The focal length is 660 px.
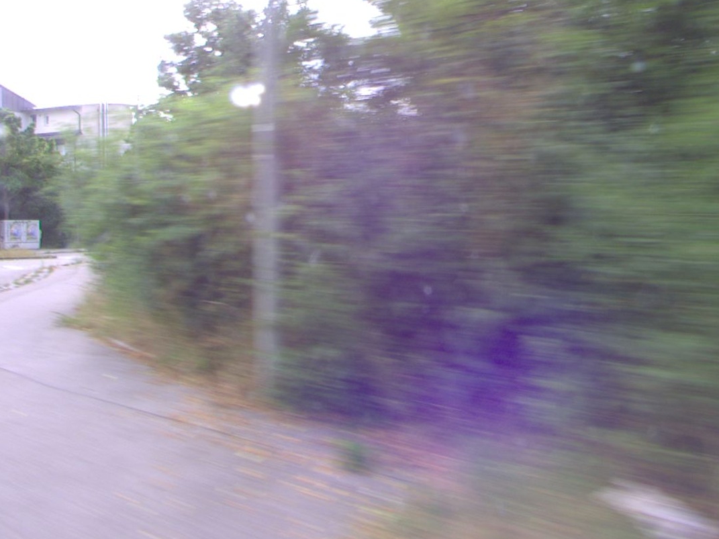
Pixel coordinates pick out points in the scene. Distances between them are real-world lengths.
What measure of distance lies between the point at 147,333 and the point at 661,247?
524cm

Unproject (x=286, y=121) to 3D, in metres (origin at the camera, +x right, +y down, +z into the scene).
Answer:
(-0.60, -1.19, 5.53)

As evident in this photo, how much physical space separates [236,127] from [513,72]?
2.40m

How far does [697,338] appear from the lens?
358 centimetres

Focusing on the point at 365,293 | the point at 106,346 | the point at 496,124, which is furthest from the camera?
the point at 106,346

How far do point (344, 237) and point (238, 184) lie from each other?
3.46 ft

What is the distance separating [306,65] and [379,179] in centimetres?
139

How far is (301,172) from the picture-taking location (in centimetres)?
510

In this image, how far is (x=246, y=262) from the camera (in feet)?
19.6

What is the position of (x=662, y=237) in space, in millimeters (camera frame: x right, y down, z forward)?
(1454, -144, 3068)

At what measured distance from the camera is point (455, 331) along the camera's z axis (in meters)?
4.81

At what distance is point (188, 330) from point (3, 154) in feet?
117

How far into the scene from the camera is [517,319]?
396cm

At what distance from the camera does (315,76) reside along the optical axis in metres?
5.38

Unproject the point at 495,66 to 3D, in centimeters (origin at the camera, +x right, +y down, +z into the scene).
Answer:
(115, -164, 537)

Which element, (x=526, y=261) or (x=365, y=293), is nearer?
(x=526, y=261)

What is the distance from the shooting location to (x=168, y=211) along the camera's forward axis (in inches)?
254

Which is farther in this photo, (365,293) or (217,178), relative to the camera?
(217,178)

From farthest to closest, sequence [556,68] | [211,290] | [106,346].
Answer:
[106,346] > [211,290] > [556,68]

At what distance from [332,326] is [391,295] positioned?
618mm

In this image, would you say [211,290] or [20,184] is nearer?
[211,290]

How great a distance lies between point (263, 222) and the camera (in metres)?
5.10

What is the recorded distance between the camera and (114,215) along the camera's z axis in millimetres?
6854
